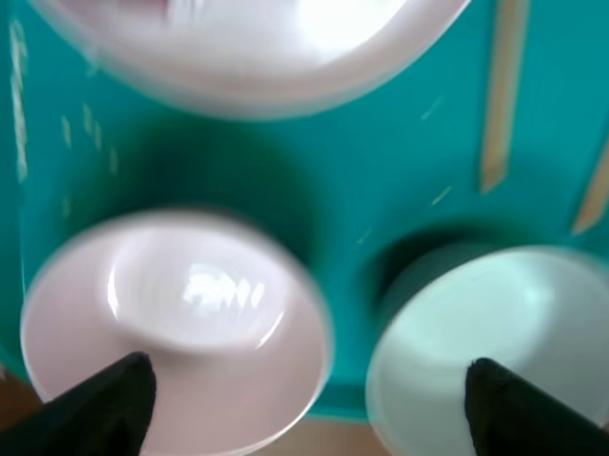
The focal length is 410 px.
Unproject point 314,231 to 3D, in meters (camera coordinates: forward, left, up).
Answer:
(0.191, -0.005, -0.001)

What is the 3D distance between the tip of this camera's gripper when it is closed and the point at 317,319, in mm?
79

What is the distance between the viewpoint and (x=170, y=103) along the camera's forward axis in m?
0.164

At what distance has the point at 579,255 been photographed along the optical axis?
205mm

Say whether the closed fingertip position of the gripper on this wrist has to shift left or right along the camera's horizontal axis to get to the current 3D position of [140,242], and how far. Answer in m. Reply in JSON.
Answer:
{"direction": "left", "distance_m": 0.071}

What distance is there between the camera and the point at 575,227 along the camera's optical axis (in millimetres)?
199

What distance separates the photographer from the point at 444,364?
8.87 inches

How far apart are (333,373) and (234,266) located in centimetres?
8.7

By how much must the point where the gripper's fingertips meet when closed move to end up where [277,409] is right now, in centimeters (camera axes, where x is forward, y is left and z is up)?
(8.7, 1.3, -4.7)

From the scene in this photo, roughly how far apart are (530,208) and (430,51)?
9.0 cm

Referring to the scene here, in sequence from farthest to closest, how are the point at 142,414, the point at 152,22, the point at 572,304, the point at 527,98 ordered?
the point at 572,304 → the point at 527,98 → the point at 152,22 → the point at 142,414

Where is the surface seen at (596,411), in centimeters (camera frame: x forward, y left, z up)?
(19.4, -14.2, -8.9)

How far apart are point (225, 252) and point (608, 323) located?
7.21 inches

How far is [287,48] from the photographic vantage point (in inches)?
6.08

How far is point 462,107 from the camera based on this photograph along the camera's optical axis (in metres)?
0.171

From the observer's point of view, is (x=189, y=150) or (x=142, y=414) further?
(x=189, y=150)

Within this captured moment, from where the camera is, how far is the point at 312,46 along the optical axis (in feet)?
0.506

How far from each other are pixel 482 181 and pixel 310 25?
101 millimetres

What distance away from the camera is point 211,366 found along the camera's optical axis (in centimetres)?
20.2

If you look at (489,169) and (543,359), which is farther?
(543,359)

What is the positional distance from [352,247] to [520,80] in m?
0.101

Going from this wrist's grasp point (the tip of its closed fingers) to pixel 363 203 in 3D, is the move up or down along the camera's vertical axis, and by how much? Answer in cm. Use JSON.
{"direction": "up", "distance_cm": 4.5}

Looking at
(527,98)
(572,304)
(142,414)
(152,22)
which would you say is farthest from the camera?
(572,304)

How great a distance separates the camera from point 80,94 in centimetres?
16.0

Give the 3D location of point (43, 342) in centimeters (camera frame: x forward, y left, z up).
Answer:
(15.9, 10.0, -4.4)

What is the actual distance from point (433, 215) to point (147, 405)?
0.144 m
